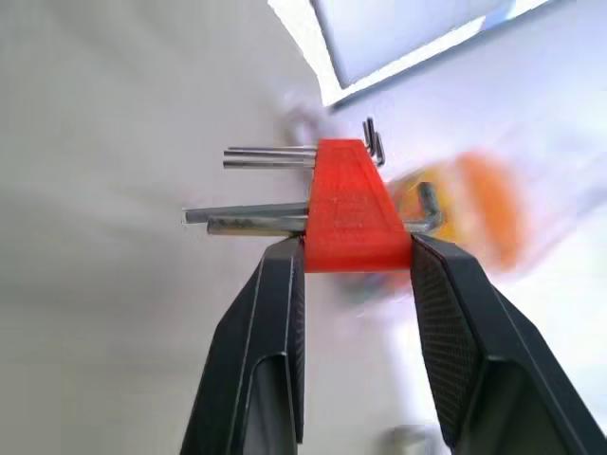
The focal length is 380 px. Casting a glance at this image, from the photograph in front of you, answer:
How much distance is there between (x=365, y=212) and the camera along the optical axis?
106 mm

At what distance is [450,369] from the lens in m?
0.07

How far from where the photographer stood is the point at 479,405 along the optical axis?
61 millimetres

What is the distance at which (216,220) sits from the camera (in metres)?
0.10

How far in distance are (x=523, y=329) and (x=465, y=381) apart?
13 millimetres

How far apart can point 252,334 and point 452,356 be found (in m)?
0.04

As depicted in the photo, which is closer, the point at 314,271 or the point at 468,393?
the point at 468,393

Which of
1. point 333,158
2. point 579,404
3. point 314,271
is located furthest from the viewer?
point 333,158

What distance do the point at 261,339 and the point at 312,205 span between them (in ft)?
0.18

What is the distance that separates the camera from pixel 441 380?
0.07 meters

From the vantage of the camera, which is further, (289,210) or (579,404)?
(289,210)

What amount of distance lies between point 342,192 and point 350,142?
43 mm

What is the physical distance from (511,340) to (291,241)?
50 millimetres

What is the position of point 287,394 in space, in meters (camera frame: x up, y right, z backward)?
(-0.029, -0.002, -0.064)

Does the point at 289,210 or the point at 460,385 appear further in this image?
the point at 289,210

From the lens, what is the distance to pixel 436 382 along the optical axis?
0.242 ft

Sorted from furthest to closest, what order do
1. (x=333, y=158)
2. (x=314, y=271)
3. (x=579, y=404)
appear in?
1. (x=333, y=158)
2. (x=314, y=271)
3. (x=579, y=404)

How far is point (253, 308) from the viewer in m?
0.07

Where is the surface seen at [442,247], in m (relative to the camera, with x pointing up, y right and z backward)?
(-0.005, 0.032, -0.083)

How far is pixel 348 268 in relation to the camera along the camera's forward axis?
94 mm

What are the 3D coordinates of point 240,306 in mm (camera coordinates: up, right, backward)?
(-15, -11, -68)

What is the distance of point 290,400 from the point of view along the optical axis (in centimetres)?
6.5
